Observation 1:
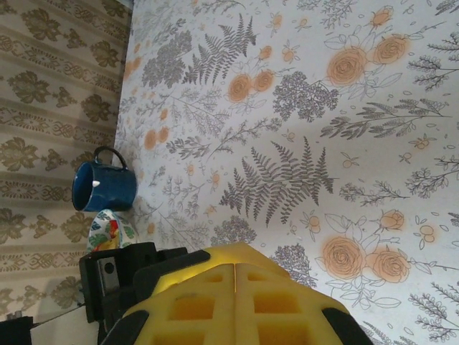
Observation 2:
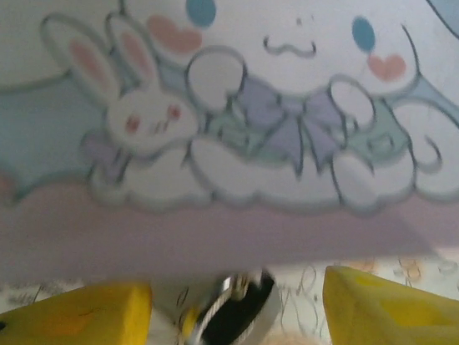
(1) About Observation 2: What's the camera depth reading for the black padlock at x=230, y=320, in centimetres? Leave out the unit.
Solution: 9.1
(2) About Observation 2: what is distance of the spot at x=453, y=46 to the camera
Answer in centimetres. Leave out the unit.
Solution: 7.3
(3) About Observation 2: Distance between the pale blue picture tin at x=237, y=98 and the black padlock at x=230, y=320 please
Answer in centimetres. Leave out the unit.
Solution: 6.4
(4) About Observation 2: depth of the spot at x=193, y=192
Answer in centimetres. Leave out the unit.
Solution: 4.9
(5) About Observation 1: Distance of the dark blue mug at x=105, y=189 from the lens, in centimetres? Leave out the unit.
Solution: 47.5
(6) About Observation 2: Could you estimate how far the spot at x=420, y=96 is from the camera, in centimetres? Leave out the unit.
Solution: 6.7
